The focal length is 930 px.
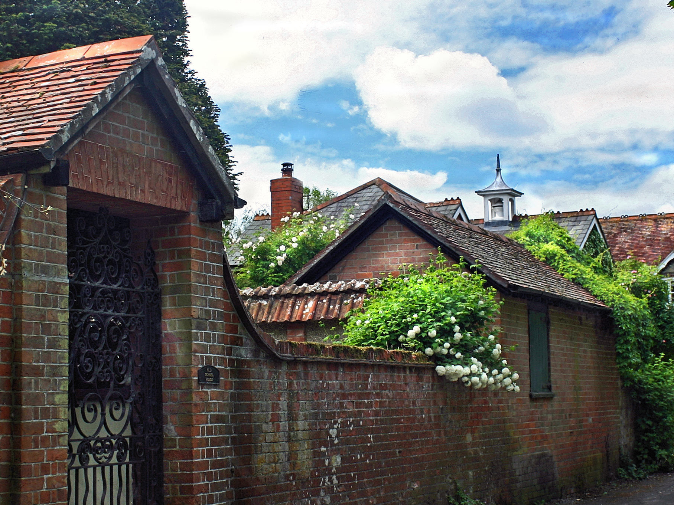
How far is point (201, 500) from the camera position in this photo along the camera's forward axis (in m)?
7.22

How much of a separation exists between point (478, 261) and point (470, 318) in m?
1.77

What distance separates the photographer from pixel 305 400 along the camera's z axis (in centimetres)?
873

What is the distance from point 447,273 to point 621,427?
7.91 meters

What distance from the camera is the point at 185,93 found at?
1667 cm

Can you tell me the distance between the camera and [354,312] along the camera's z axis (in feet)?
40.4

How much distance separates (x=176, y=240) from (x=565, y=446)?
10.1 metres

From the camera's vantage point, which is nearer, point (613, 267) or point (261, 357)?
point (261, 357)

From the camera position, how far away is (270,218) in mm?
30748

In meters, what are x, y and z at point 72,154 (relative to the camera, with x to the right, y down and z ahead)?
(-1.82, -0.67, 6.38)

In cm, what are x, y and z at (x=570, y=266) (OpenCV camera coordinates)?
(458, 27, 1810)

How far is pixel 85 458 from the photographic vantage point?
6743mm

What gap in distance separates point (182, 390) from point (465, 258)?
22.3 ft

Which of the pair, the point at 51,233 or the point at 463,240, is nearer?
the point at 51,233

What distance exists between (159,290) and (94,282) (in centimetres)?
63

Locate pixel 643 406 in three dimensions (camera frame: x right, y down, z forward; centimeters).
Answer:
(651, 327, 1956)

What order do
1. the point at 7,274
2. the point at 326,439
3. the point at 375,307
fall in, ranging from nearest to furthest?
1. the point at 7,274
2. the point at 326,439
3. the point at 375,307

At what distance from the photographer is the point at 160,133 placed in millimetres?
7328

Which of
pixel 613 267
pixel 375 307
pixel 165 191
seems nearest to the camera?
pixel 165 191

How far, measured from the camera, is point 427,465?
10887mm

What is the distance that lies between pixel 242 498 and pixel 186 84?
11.0m

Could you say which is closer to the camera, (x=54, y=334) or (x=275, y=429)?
(x=54, y=334)

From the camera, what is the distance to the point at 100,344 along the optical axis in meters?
6.97
